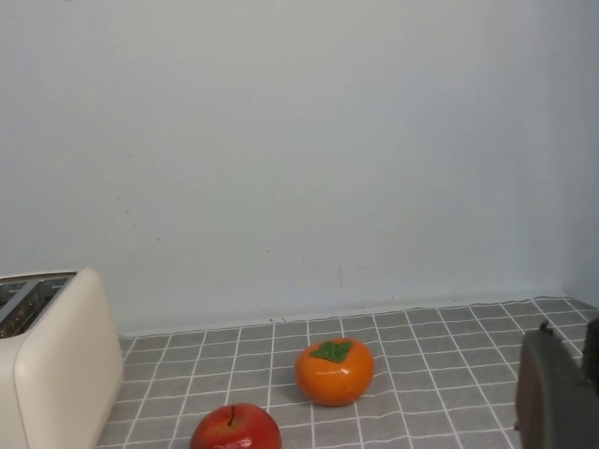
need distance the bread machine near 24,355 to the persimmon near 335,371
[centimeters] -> Somewhere around 28.6 cm.
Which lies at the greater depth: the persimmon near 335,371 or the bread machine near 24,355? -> The persimmon is the more distant one.
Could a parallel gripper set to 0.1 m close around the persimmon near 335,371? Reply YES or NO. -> YES
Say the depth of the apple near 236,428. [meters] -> Approximately 0.492 m.
